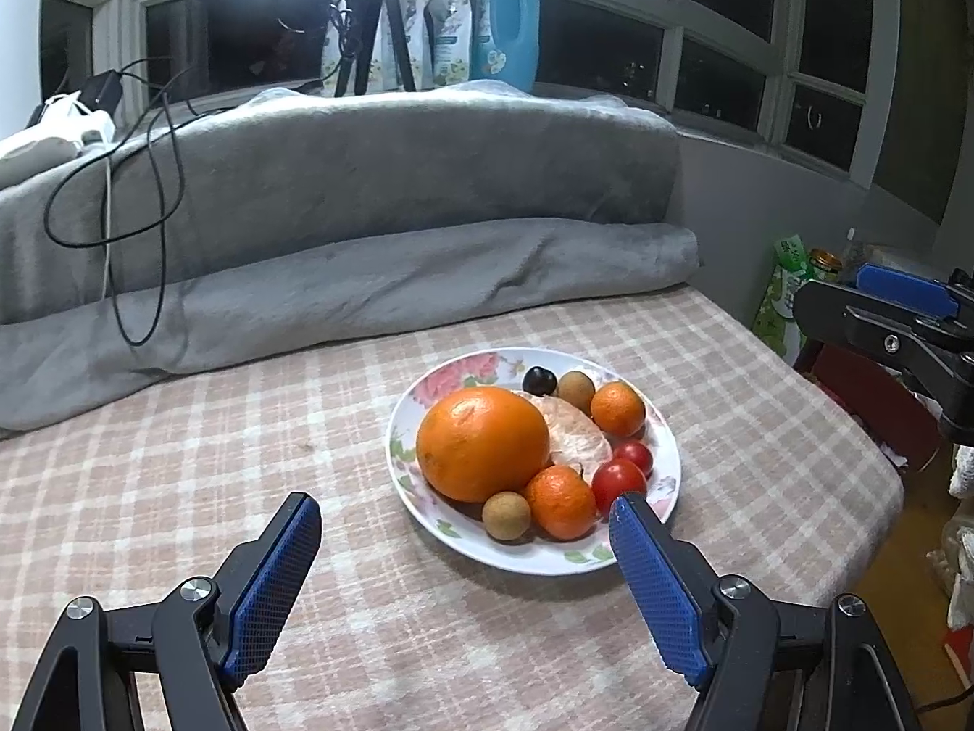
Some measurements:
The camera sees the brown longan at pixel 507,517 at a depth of 20.9 cm.
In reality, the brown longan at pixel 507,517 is 2.4 cm wide.
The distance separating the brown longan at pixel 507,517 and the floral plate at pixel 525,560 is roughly 2.4 cm.
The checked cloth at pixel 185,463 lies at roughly 26.3 cm from the camera.
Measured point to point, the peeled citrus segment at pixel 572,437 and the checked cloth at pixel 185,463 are 26.3 cm apart.
